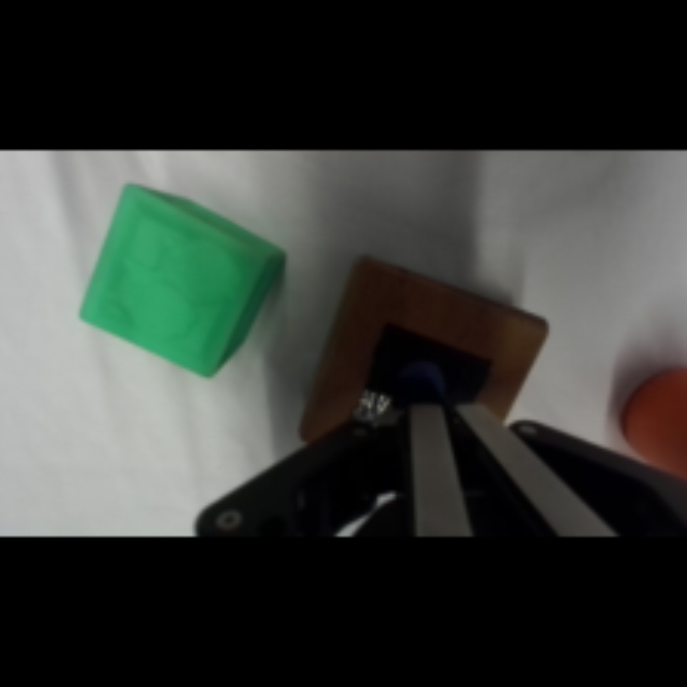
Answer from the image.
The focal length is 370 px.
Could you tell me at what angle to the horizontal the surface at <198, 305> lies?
roughly 2°
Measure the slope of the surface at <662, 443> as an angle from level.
roughly 82°
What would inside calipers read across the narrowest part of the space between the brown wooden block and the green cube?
roughly 3.1cm
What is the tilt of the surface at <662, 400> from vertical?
roughly 5°
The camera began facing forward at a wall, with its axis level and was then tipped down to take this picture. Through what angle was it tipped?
roughly 76°
